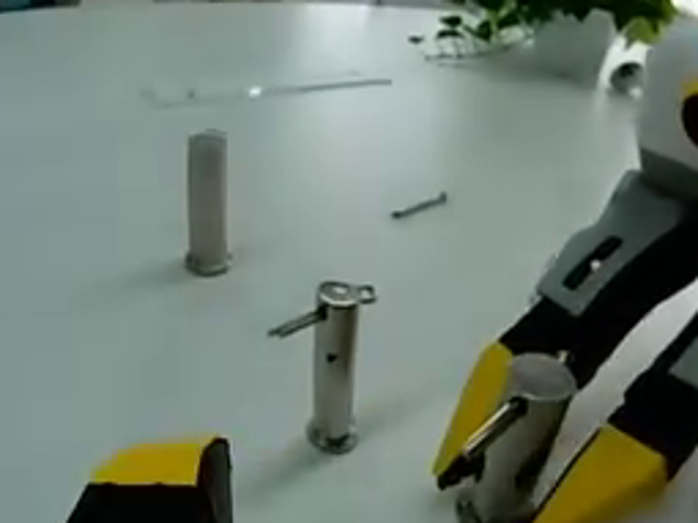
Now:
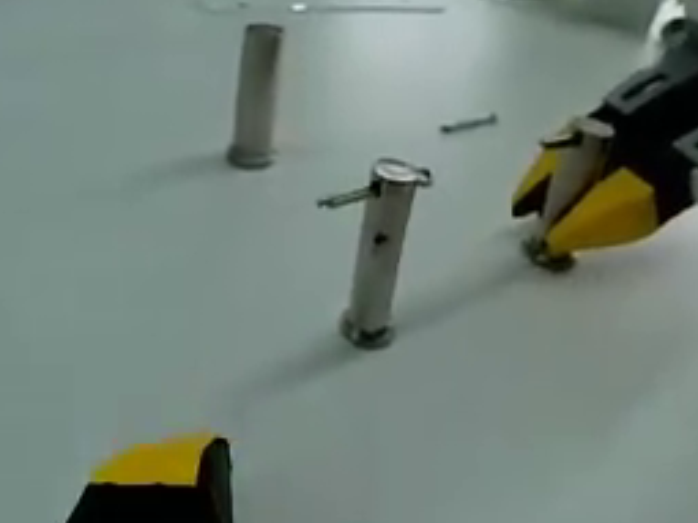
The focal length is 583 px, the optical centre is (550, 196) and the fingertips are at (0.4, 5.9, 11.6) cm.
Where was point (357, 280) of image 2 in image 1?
[316, 393]
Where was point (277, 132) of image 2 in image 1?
[230, 239]
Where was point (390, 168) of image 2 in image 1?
[334, 291]
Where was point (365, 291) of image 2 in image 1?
[325, 403]
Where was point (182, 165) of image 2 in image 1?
[141, 271]
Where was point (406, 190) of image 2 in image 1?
[350, 311]
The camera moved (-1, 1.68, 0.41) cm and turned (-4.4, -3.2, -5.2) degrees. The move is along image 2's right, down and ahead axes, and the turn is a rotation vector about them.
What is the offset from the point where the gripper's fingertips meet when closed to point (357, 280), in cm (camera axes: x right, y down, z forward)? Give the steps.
Match in image 1: (316, 393)
Lens distortion: too large to triangulate
Depth ≈ 17.1 cm
Right of the camera ≈ -5.9 cm
Down from the camera ≈ 2.6 cm
From the fingertips = (right, down, depth) - fingertips = (-5.9, 2.6, 17.1) - (0.4, 5.9, 11.6) = (-6.3, -3.3, 5.5) cm
If I closed now, would that point be between the fingertips? no
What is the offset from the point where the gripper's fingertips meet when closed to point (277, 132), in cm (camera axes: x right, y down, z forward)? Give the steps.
Match in image 1: (230, 239)
Lens distortion: too large to triangulate
Depth ≈ 28.3 cm
Right of the camera ≈ -14.5 cm
Down from the camera ≈ -3.3 cm
From the fingertips = (right, down, depth) - fingertips = (-14.5, -3.3, 28.3) - (0.4, 5.9, 11.6) = (-14.9, -9.2, 16.7) cm
If I closed now, would that point be between the fingertips? no
